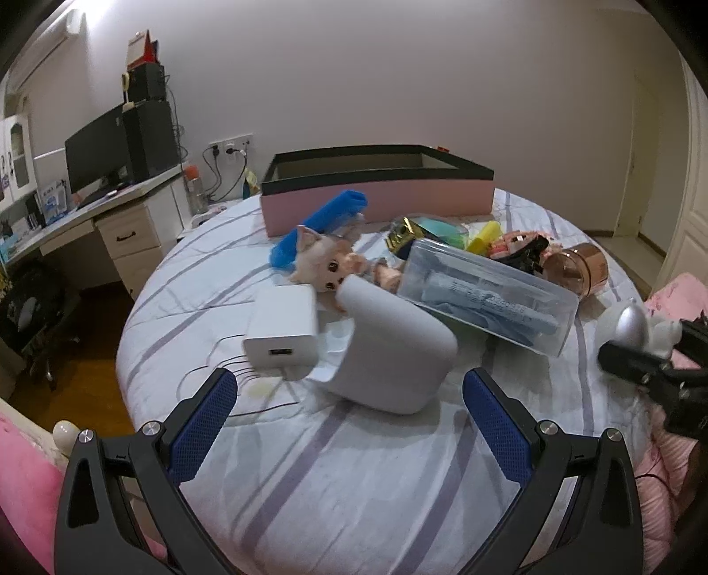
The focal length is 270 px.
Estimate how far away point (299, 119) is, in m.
1.163
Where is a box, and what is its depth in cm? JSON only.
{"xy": [517, 306], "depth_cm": 11.6}
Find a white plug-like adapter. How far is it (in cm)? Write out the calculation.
Pixel: (281, 334)
Edges: (247, 328), (317, 324)
Size in the image = sqrt((317 - 247)^2 + (328 - 324)^2) = 70 px
Actual size ≈ 3.7 cm
Depth = focal length * actual size / size in the image = 270 * 3.7 / 70 = 14.3 cm
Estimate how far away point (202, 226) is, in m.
0.322
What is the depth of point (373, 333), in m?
0.100
